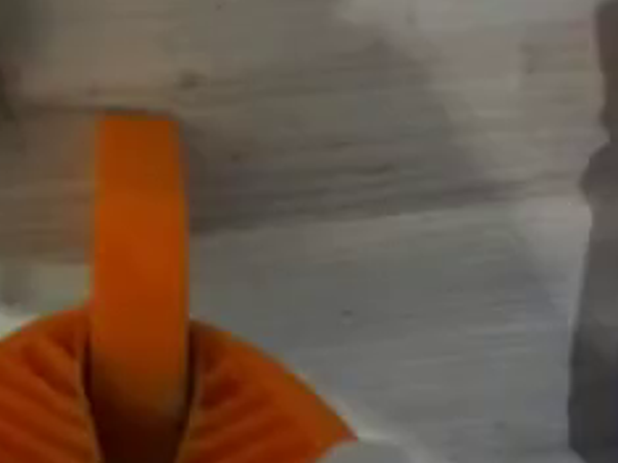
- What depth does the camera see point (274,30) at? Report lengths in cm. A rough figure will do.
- roughly 24 centimeters
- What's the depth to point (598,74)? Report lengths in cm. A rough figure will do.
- roughly 26 centimeters
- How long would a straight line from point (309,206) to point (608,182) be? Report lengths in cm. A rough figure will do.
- roughly 8 centimeters
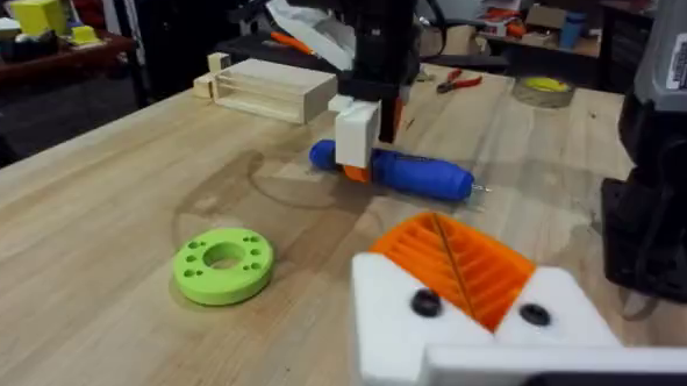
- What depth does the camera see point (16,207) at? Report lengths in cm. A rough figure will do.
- roughly 47 centimeters
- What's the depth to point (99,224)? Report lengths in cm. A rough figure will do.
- roughly 45 centimeters
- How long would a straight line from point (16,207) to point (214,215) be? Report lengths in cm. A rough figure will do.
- roughly 23 centimeters
